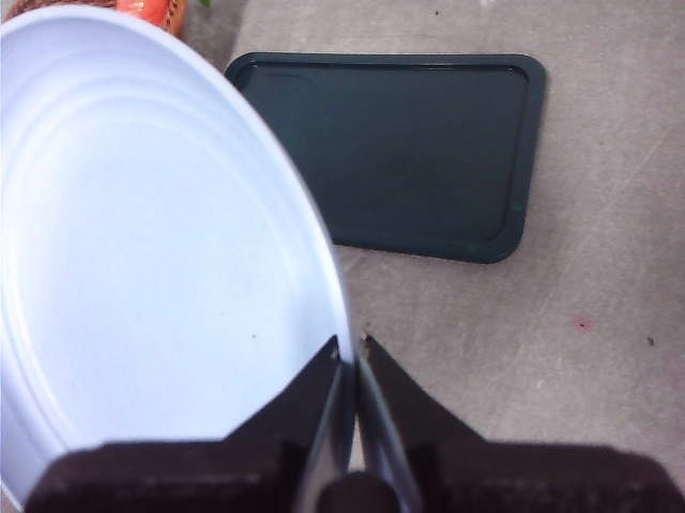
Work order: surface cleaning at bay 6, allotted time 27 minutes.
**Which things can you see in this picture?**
There is a white plate, a dark tray, a dark gripper, and part of something brown and orange in the top corner, all over a grey surface.

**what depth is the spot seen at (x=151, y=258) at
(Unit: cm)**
Maybe 17.2 centimetres.

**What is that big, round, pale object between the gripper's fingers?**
It is a white plate.

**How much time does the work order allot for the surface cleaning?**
The work order allots 27 minutes for the surface cleaning.

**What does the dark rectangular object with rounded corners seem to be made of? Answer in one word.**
Plastic

